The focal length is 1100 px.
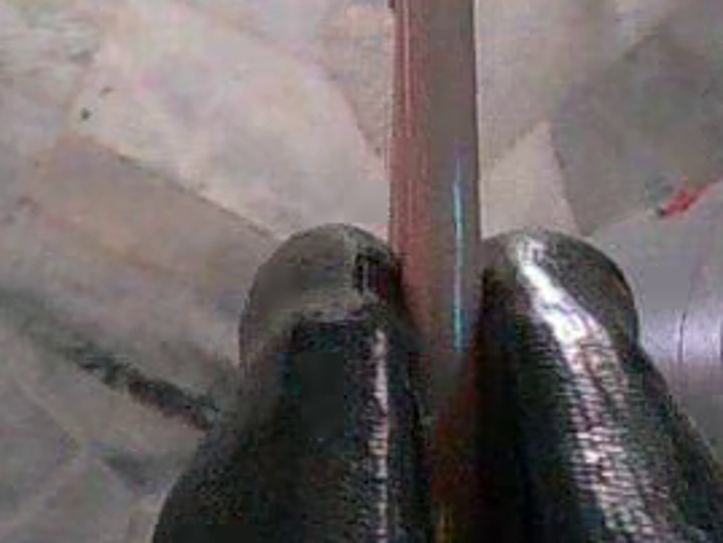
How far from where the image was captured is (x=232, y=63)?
86.6 cm

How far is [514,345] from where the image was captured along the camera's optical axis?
7.4 centimetres

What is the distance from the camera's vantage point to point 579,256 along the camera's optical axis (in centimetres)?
8.5

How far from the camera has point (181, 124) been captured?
842 mm

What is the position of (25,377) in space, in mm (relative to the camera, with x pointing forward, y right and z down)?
(759, -233, 74)

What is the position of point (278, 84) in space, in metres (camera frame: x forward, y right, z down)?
(0.864, -0.066, -0.149)

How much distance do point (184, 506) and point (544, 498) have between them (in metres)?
0.022

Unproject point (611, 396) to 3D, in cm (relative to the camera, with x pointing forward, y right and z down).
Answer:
(7.0, 1.6, 0.8)

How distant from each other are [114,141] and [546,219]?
0.339 meters

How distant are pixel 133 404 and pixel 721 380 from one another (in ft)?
1.901

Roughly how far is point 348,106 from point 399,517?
32.15 inches

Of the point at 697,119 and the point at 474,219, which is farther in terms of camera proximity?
the point at 697,119

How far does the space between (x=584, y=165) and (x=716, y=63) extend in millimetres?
165

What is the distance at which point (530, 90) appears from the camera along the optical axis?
89.1 centimetres

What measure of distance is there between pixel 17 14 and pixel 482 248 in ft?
2.783

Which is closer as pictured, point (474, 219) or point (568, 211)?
point (474, 219)

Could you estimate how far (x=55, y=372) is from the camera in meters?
0.763

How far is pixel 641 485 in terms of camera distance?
0.064 metres

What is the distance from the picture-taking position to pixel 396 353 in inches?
2.79

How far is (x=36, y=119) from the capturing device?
82.9 centimetres

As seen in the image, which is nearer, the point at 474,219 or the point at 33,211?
the point at 474,219
